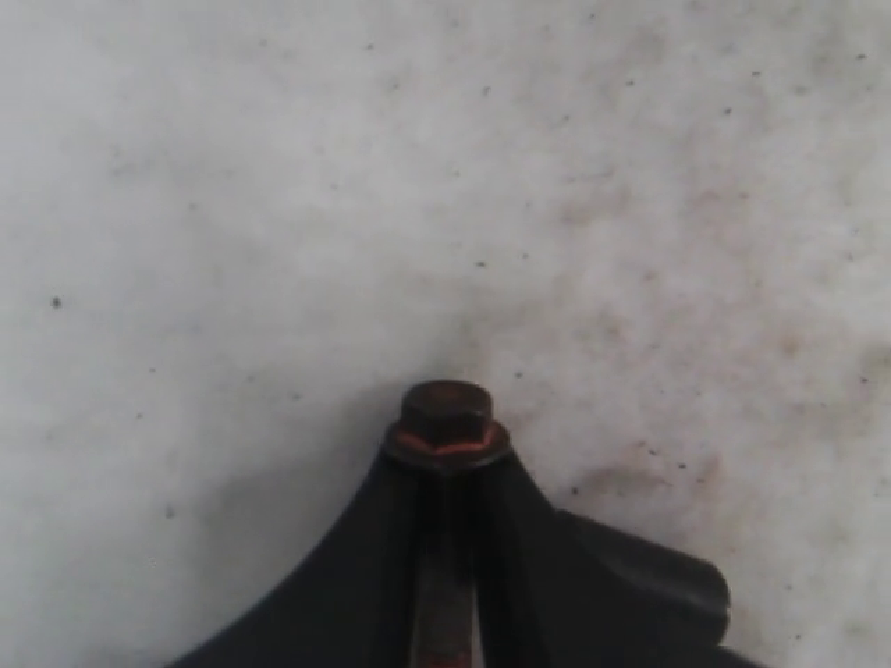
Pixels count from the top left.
<question>Would a ruler show the bolt at pixel (x=446, y=422) as wider than 0.008 m?</question>
<answer>Yes.</answer>
